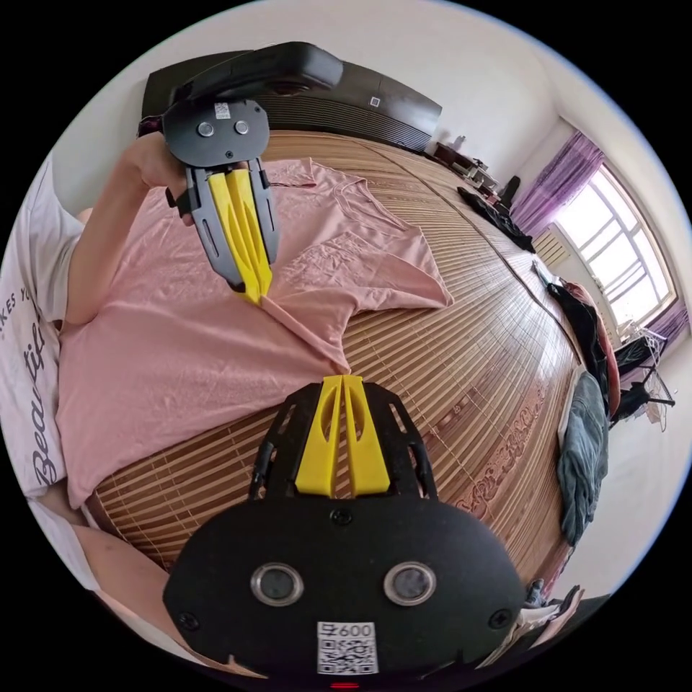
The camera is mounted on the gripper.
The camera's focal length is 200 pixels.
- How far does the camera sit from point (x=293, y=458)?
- 6.7 centimetres
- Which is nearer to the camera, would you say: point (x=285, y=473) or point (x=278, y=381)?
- Point (x=285, y=473)
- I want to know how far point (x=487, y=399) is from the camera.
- 24.6 centimetres
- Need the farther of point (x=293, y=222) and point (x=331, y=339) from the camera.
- Point (x=293, y=222)
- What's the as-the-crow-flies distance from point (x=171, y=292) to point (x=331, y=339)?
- 22.0 centimetres
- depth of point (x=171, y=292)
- 19.7 centimetres
